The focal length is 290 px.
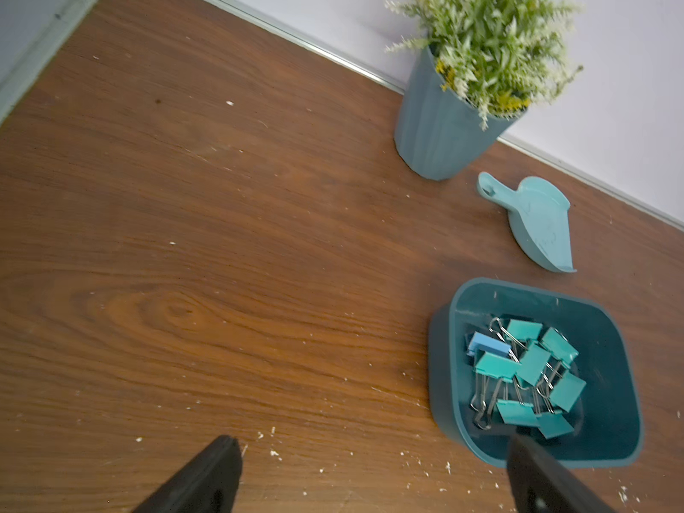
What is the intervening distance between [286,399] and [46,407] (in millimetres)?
173

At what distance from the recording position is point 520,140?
0.501 m

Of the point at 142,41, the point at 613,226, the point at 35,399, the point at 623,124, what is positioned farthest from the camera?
the point at 613,226

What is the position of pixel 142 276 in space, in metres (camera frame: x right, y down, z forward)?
(-0.177, 0.017, 0.277)

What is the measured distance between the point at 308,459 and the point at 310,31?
51.5 cm

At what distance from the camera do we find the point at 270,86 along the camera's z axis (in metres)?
0.392

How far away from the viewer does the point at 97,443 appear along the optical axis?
228mm

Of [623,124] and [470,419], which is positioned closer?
[470,419]

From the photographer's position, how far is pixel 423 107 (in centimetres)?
32.4

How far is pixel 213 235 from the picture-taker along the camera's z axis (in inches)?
12.04

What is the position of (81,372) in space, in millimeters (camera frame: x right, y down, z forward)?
(-202, 86, 242)

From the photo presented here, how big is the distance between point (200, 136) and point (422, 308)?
12.20 inches

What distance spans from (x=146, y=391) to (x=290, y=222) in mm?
191

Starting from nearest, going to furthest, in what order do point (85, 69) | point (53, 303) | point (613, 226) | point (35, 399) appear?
point (35, 399), point (53, 303), point (85, 69), point (613, 226)

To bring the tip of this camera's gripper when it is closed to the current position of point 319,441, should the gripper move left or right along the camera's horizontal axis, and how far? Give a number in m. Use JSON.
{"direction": "left", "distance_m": 0.029}

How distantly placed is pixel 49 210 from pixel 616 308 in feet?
2.409

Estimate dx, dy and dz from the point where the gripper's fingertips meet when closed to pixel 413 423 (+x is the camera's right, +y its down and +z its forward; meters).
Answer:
(0.066, 0.108, 0.195)

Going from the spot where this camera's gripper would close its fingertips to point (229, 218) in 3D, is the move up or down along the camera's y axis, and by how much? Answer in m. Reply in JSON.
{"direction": "up", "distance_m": 0.092}

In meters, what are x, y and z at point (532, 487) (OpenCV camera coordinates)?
(0.051, 0.058, 0.069)

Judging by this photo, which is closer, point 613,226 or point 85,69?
point 85,69

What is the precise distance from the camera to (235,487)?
0.089 m

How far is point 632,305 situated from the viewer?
446mm

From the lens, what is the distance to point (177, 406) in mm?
248

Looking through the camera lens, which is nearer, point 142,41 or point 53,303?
point 53,303

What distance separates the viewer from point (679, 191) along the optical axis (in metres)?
0.517

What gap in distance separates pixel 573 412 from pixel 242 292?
1.392 ft

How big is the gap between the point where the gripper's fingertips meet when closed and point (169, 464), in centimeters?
22.4
